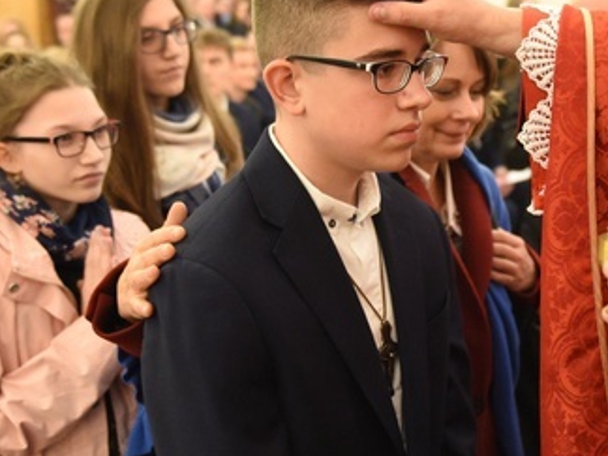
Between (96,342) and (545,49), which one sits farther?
(96,342)

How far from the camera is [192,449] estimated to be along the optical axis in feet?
4.96

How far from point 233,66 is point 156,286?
3.93 meters

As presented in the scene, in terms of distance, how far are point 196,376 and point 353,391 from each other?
0.79 ft

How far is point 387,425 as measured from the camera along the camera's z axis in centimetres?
157

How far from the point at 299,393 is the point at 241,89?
4228 millimetres

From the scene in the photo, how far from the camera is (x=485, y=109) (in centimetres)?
242

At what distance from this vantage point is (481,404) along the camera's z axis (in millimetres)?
2137

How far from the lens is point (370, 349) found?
1570mm

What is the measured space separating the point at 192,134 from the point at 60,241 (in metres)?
0.71

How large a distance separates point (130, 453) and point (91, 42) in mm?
1294

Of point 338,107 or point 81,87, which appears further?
point 81,87

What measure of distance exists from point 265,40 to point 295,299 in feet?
1.52

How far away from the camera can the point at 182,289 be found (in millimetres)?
1518

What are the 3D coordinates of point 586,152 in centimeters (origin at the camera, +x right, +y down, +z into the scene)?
(44, -12, 159)

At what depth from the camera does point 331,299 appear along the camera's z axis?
61.2 inches

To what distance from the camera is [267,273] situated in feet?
5.05

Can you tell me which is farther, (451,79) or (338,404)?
(451,79)

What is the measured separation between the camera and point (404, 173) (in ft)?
7.10

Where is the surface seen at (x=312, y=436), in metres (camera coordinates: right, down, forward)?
(0.01, 0.31, 1.55)

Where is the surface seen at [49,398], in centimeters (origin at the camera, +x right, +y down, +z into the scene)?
(-49, 33, 210)
